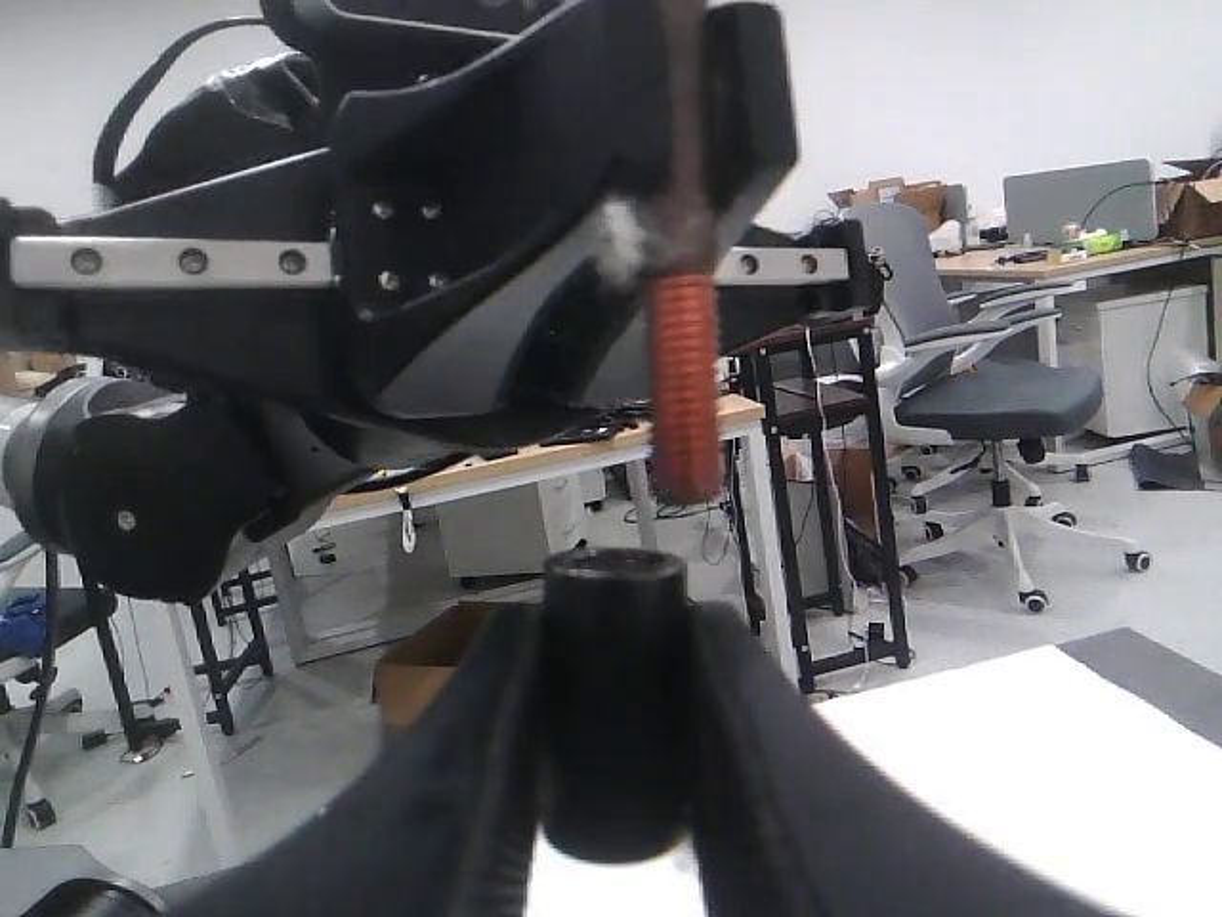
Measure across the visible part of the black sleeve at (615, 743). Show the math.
True size ~ 3.4 cm
Edge pixels: (615, 549), (615, 862)
Size in the image = 862 - 549 = 313 px
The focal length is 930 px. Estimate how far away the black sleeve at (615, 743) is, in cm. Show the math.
Distance = focal length * true size / size in the image = 930 * 3.4 / 313 = 10.1 cm
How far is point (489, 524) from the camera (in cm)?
308.5
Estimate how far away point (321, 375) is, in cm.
16.5
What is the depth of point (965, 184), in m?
4.431
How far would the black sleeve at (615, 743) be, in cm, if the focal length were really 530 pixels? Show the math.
Distance = focal length * true size / size in the image = 530 * 3.4 / 313 = 5.8 cm
